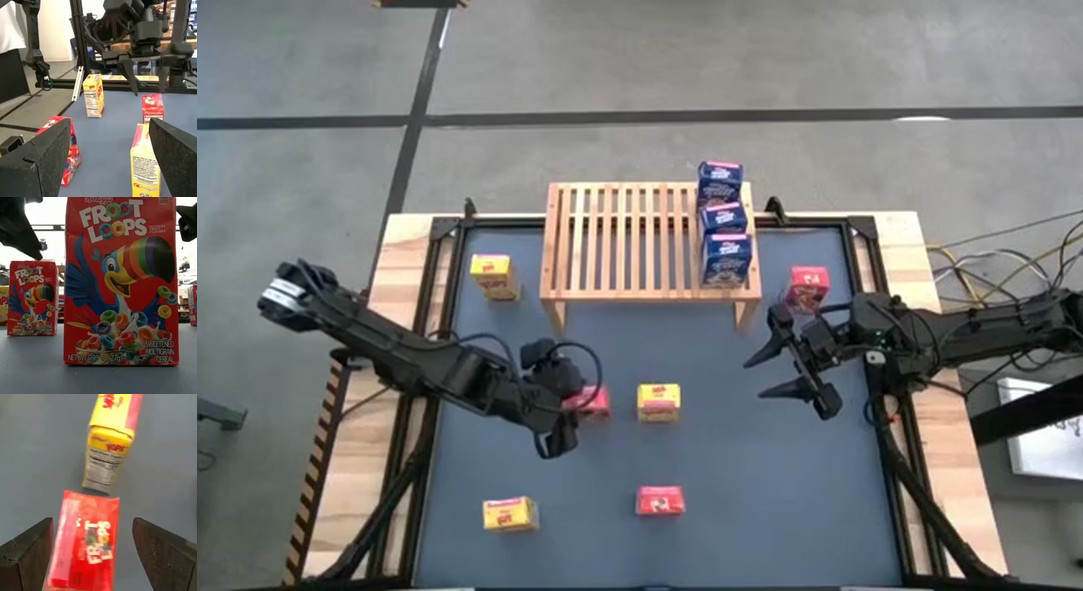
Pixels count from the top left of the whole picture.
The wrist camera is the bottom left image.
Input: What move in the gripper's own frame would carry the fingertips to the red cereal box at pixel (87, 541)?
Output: left 0.1 in, down 0.7 in, forward 0.3 in
